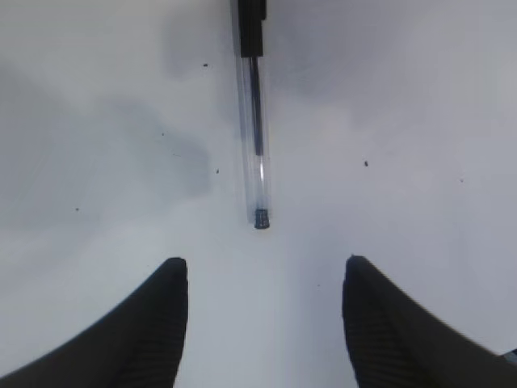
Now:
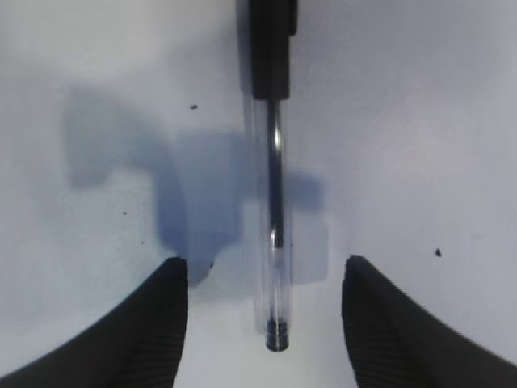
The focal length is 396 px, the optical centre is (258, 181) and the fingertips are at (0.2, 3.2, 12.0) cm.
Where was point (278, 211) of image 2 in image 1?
[258, 129]
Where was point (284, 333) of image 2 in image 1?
[266, 215]
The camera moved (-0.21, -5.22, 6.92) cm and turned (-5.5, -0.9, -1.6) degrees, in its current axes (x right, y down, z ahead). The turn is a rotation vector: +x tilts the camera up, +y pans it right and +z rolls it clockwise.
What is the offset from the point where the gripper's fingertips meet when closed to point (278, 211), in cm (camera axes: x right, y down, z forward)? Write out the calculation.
Same point in image 1: (258, 129)
Lens distortion: small
Corrected for the turn = (258, 129) rotated by (5.5, 0.9, 1.6) degrees = (266, 90)
Disparity in y = 90 - 211 = -121 px
Pixels from centre = 90 - 181 = -91 px
Depth = (focal length * move down - pixels from centre * move ahead) / disparity = (396 * (-5.22) - (-91) * 6.92) / (-121) = (-2067.12 - (-629.72)) / (-121) = -1437.4 / (-121) = 11.9 cm
Right of the camera = (x - centre x) * depth / focal length = (278 - 258) * 11.9 / 396 = 0.6 cm
Down from the camera = (y - centre y) * depth / focal length = (211 - 181) * 11.9 / 396 = 0.9 cm
Offset = (right, down, depth) - fingertips = (0.6, 0.9, 11.9) - (0.2, 3.2, 12.0) = (0.4, -2.3, -0.1) cm
Would closing now pinch that exact spot? no
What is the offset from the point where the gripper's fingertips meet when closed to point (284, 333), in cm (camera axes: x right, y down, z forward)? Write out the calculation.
Same point in image 1: (266, 215)
Lens distortion: small
Corrected for the turn = (266, 215) rotated by (5.5, 0.9, 1.6) degrees = (272, 177)
Disparity in y = 177 - 333 = -156 px
Pixels from centre = 177 - 181 = -4 px
Depth = (focal length * move down - pixels from centre * move ahead) / disparity = (396 * (-5.22) - (-4) * 6.92) / (-156) = (-2067.12 - (-27.68)) / (-156) = -2039.44 / (-156) = 13.1 cm
Right of the camera = (x - centre x) * depth / focal length = (284 - 258) * 13.1 / 396 = 0.9 cm
Down from the camera = (y - centre y) * depth / focal length = (333 - 181) * 13.1 / 396 = 5.0 cm
Offset = (right, down, depth) - fingertips = (0.9, 5.0, 13.1) - (0.2, 3.2, 12.0) = (0.7, 1.8, 1.1) cm
Would closing now pinch that exact spot? no
